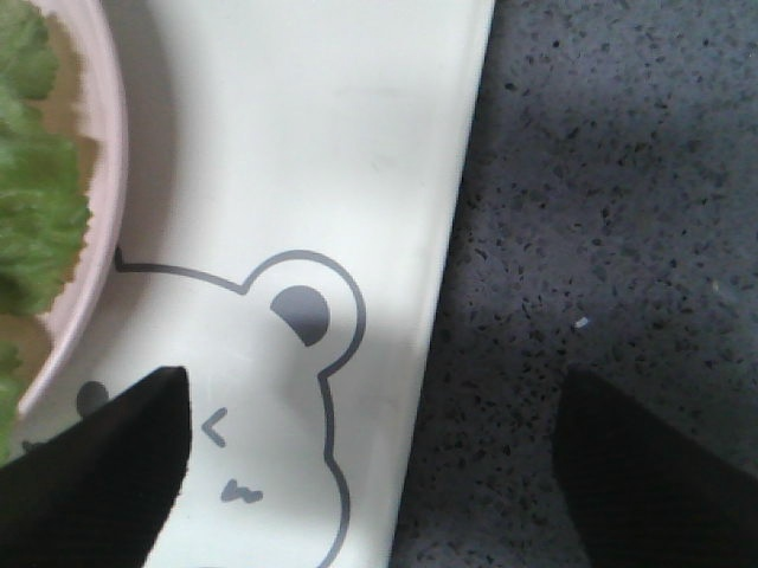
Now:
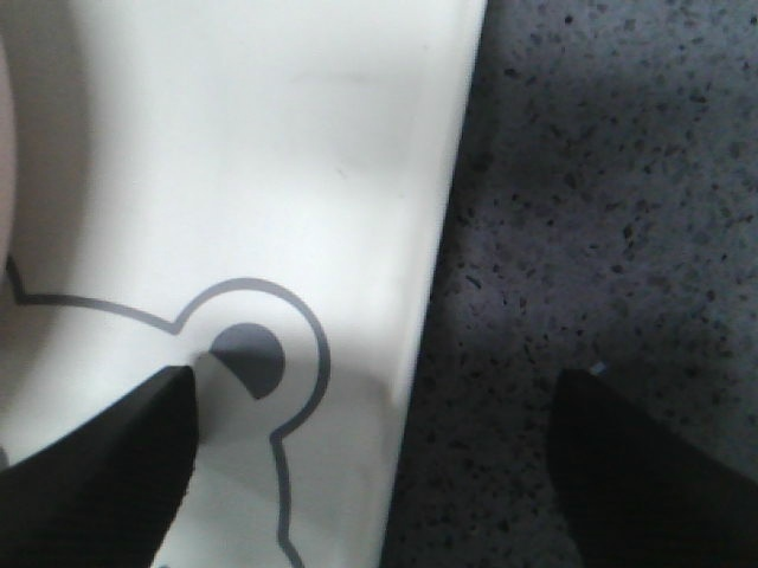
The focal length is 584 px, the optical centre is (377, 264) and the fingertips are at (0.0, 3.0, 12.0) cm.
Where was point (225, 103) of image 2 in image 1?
[283, 113]
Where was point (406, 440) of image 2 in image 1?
[427, 380]
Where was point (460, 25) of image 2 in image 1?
[468, 49]
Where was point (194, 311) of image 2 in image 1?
[258, 276]
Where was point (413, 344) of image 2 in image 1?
[433, 302]
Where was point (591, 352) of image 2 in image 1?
[577, 309]
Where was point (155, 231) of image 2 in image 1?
[227, 214]
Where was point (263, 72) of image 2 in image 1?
[313, 88]
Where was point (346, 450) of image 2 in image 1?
[378, 386]
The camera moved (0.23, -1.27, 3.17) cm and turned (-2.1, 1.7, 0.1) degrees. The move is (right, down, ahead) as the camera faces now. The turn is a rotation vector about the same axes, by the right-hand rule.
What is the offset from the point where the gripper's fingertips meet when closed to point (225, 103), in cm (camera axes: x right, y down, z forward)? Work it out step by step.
Same point in image 1: (283, 113)
Lens distortion: small
With the camera's turn undone = (283, 113) rotated by (2.1, -1.7, -0.1) degrees = (264, 89)
Disparity in x = 264 − 225 = 39 px
Pixels from centre = 264 − 377 = -113 px
Depth = (focal length × move right − pixels from centre × move ahead) ÷ disparity = (584 × 0.23 − (-113) × 3.17) ÷ 39 = (134.32 − (-358.21)) ÷ 39 = 492.53 ÷ 39 = 12.6 cm
Right of the camera = (x − centre x) × depth ÷ focal length = (225 − 377) × 12.6 ÷ 584 = -3.3 cm
Down from the camera = (y − centre y) × depth ÷ focal length = (103 − 264) × 12.6 ÷ 584 = -3.5 cm
From the fingertips = (right, down, depth) − fingertips = (-3.3, -3.5, 12.6) − (0.0, 3.0, 12.0) = (-3.3, -6.5, 0.6) cm
If I closed now, would that point be between the fingertips? no
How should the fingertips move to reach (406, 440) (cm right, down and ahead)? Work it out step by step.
Same point in image 1: (427, 380)
Lens distortion: small
With the camera's turn undone = (427, 380) rotated by (2.1, -1.7, -0.1) degrees = (409, 358)
Disparity in y = 358 − 440 = -82 px
Pixels from centre = 358 − 264 = 94 px
Depth = (focal length × move down − pixels from centre × move ahead) ÷ disparity = (584 × (-1.27) − 94 × 3.17) ÷ (-82) = (-741.68 − 297.98) ÷ (-82) = -1039.66 ÷ (-82) = 12.7 cm
Right of the camera = (x − centre x) × depth ÷ focal length = (406 − 377) × 12.7 ÷ 584 = 0.6 cm
Down from the camera = (y − centre y) × depth ÷ focal length = (440 − 264) × 12.7 ÷ 584 = 3.8 cm
From the fingertips = (right, down, depth) − fingertips = (0.6, 3.8, 12.7) − (0.0, 3.0, 12.0) = (0.6, 0.8, 0.7) cm
If I closed now, would that point be between the fingertips? yes
